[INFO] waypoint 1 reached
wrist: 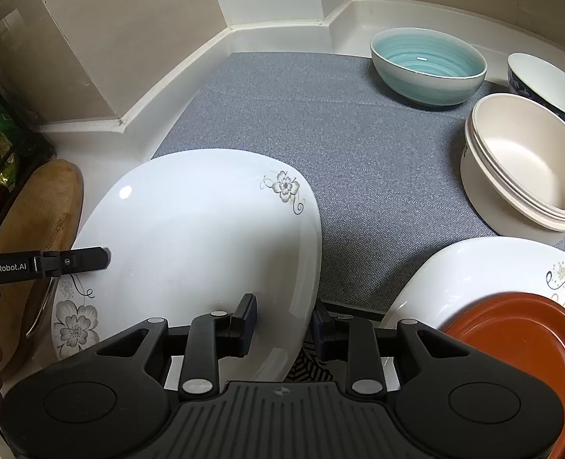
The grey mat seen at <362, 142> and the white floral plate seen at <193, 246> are six inches apart.
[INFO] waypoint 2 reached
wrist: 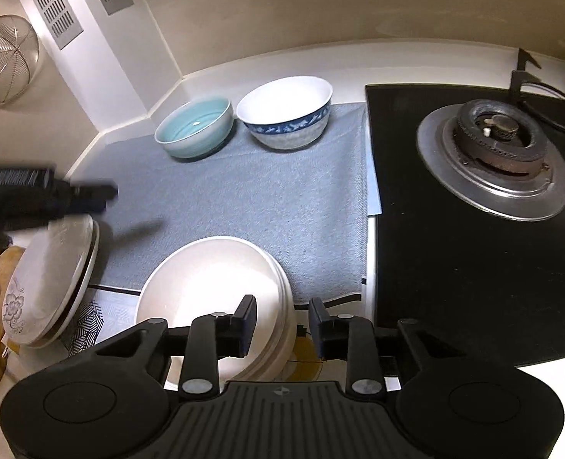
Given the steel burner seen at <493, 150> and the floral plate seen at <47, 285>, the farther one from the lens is the floral plate.
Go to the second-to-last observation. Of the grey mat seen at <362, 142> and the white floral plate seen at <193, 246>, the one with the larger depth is the grey mat.
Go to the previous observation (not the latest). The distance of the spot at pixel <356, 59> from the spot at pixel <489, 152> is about nine inches.
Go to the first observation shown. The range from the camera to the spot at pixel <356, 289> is seven inches.
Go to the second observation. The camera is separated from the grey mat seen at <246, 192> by thirteen inches.
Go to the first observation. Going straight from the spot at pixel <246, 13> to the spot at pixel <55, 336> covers seventeen inches.
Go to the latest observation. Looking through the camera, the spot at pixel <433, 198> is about ten inches away.
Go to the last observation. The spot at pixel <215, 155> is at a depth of fifteen inches.
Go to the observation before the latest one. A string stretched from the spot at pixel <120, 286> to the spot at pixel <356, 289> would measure six inches.
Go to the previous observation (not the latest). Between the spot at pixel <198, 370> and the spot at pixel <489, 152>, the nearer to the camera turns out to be the spot at pixel <198, 370>.
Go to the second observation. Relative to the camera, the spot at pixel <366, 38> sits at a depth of sixteen inches.
